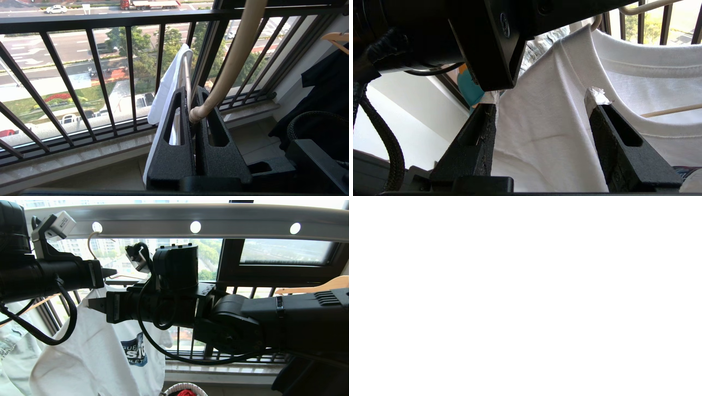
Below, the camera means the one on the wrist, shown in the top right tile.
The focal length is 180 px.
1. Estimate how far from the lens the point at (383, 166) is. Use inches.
12.1
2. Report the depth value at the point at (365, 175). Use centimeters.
28.5
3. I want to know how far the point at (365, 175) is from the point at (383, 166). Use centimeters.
2.5
